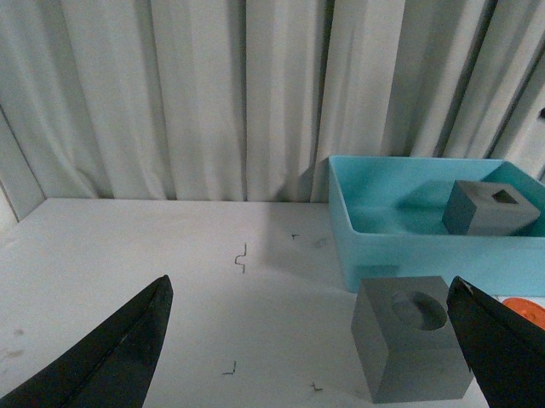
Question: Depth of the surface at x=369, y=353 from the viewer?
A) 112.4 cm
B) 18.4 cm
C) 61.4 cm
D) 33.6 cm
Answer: D

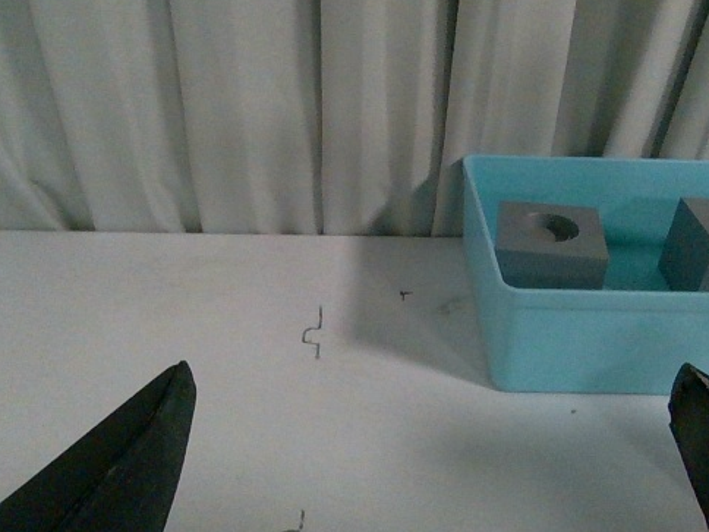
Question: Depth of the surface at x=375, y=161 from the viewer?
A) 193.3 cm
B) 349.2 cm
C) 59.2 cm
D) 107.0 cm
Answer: C

